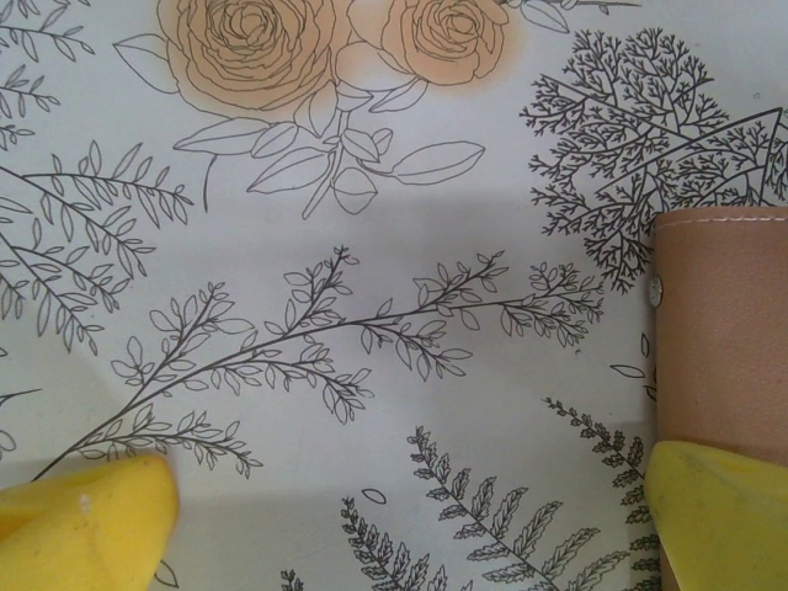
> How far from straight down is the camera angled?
~6 degrees.
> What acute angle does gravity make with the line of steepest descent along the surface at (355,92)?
~90 degrees.
